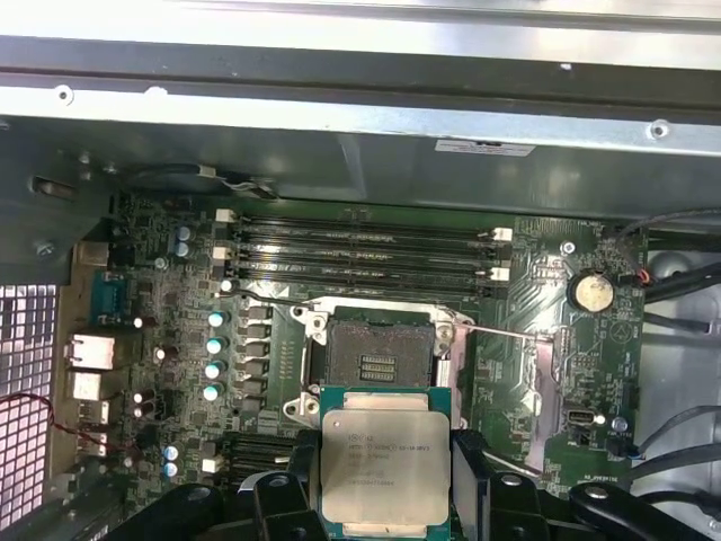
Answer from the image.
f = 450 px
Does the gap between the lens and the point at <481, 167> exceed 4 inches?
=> Yes
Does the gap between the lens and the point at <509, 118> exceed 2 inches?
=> Yes
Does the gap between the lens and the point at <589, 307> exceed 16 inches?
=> No
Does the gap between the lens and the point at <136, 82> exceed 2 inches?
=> Yes
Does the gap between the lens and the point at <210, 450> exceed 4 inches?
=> Yes
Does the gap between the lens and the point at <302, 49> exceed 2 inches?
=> Yes
